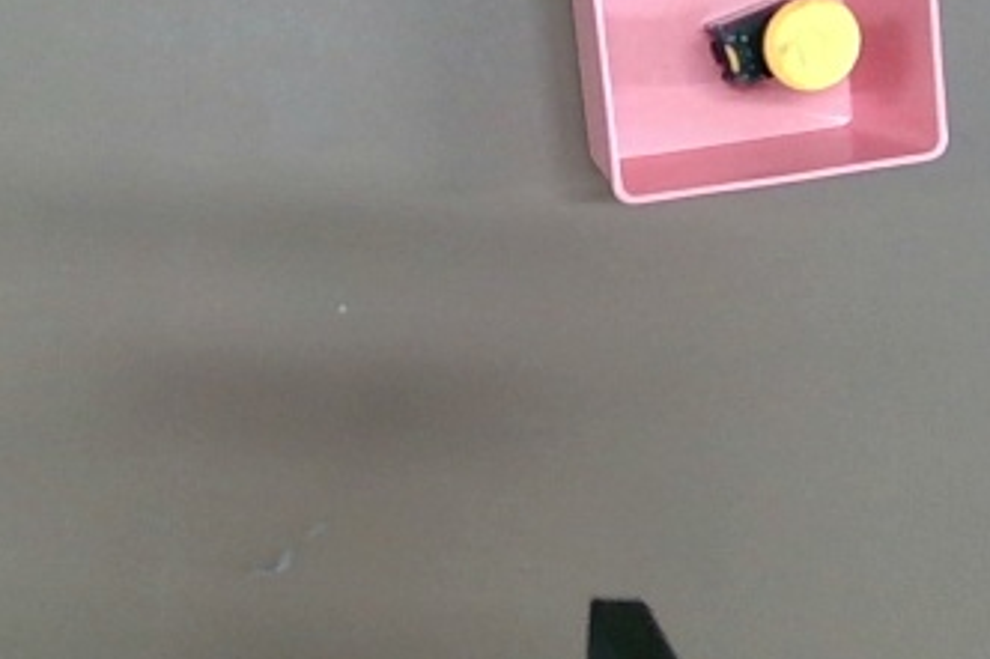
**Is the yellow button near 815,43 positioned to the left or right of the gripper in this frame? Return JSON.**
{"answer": "right"}

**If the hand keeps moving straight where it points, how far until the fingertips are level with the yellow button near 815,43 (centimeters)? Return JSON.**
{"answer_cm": 31.4}

